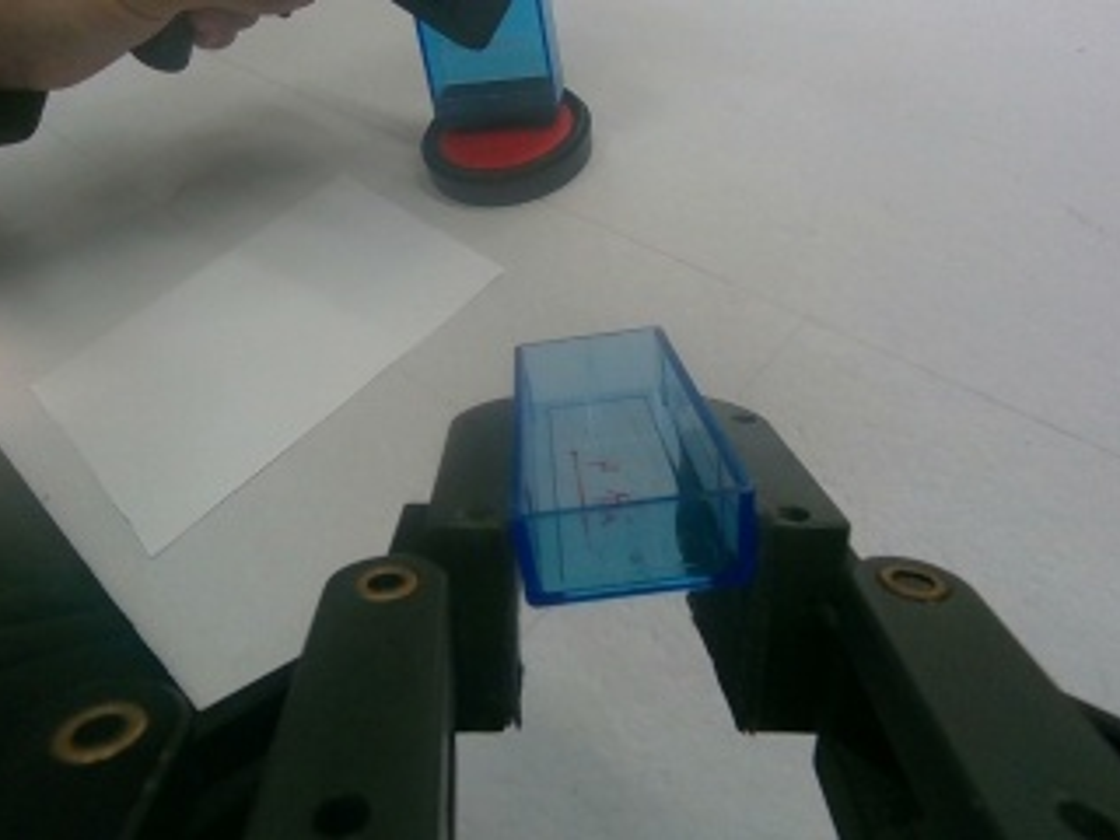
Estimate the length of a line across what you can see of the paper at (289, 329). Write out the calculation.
Real span ≈ 14.7 cm
Edge pixels: (91, 471), (433, 228)
Span in the image = √((433 - 91)² + (471 - 228)²) = 420 px
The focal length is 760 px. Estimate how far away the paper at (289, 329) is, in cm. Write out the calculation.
Depth = focal length · real span / span in the image = 760 · 14.7 / 420 = 26.6 cm
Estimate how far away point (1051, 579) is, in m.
0.18
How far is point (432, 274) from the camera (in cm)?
27.9
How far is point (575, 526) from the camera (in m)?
0.08
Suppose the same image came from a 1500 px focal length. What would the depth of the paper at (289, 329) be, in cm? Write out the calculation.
Depth = focal length · real span / span in the image = 1500 · 14.7 / 420 = 52.5 cm
